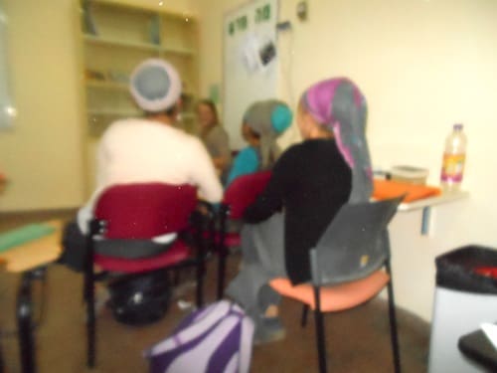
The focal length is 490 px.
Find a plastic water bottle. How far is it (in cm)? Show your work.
Pixel: (453, 160)
Opposite edges: (448, 191), (458, 124)
Size in pixels = sqrt((458 - 448)**2 + (191 - 124)**2) = 68 px
Physical size ~ 27.6 cm
Distance = focal length * physical size / size in pixels = 490 * 27.6 / 68 = 198.9 cm
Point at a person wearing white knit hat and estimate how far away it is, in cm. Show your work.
Pixel: (146, 152)
Opposite edges: (79, 270), (180, 79)
Size in pixels = sqrt((180 - 79)**2 + (270 - 79)**2) = 216 px
Physical size ~ 87.7 cm
Distance = focal length * physical size / size in pixels = 490 * 87.7 / 216 = 198.9 cm
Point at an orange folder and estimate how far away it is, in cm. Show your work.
Pixel: (403, 189)
Opposite edges: (374, 188), (440, 192)
Size in pixels = sqrt((440 - 374)**2 + (192 - 188)**2) = 66 px
Physical size ~ 26.9 cm
Distance = focal length * physical size / size in pixels = 490 * 26.9 / 66 = 199.7 cm
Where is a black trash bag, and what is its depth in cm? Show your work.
Pixel: (140, 297)
Opposite edges: (110, 308), (170, 285)
Size in pixels = sqrt((170 - 110)**2 + (308 - 285)**2) = 64 px
Physical size ~ 29.7 cm
Distance = focal length * physical size / size in pixels = 490 * 29.7 / 64 = 227.4 cm
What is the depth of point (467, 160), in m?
2.01
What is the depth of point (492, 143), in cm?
192.5
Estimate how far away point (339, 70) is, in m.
2.60
